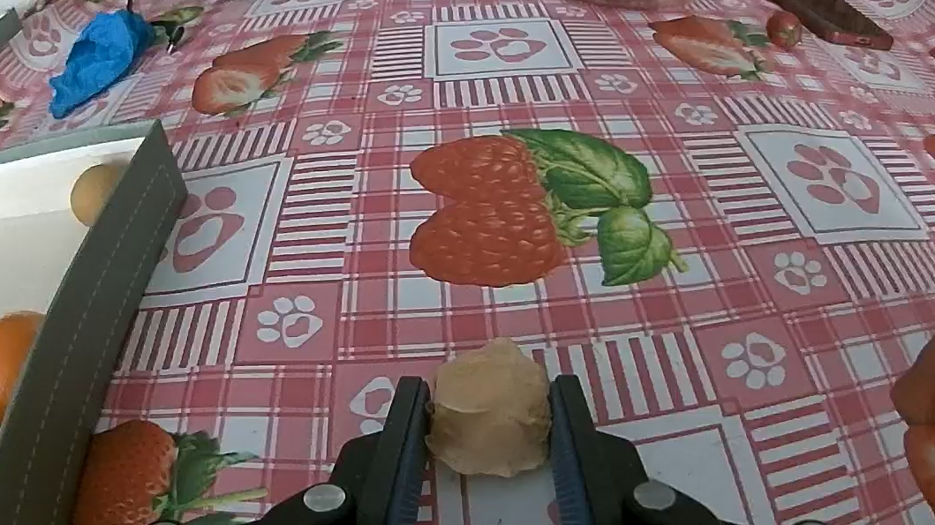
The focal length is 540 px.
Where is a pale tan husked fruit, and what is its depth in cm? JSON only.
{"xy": [489, 421], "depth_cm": 10.4}
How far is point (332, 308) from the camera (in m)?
0.150
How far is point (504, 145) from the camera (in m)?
0.202
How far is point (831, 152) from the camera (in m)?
0.201
